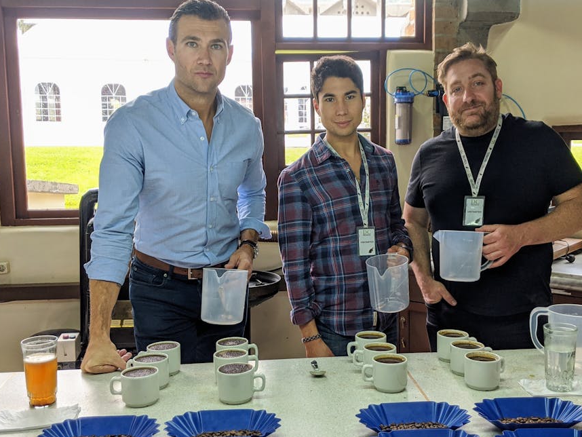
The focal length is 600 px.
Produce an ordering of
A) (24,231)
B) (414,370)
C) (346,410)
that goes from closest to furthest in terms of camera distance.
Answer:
(346,410) < (414,370) < (24,231)

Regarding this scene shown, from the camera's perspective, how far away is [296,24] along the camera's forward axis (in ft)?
13.7

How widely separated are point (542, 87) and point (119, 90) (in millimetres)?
2925

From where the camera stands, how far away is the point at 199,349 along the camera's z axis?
7.06 ft

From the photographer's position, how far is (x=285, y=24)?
13.7 feet

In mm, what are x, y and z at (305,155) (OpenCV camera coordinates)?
(56, -240, 2269)

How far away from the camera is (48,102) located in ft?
14.0

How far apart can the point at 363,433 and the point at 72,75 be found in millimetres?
3722

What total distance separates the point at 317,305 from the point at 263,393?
0.63 metres

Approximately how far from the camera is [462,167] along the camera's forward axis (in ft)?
7.33

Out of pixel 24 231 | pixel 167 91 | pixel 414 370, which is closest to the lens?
pixel 414 370

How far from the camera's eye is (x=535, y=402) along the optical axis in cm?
135

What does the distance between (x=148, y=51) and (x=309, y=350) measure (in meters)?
2.92

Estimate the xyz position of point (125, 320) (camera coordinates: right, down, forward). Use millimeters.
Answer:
(-981, 606, 3590)

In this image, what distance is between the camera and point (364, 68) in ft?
13.9

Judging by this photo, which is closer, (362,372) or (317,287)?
(362,372)

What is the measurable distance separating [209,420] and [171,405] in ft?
0.73

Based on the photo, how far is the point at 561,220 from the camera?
2117 millimetres

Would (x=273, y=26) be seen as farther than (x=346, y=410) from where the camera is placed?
Yes

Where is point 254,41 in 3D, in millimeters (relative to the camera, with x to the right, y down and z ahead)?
(-252, -1222, 4163)

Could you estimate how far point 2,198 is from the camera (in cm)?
407

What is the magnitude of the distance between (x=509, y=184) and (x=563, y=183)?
20 centimetres
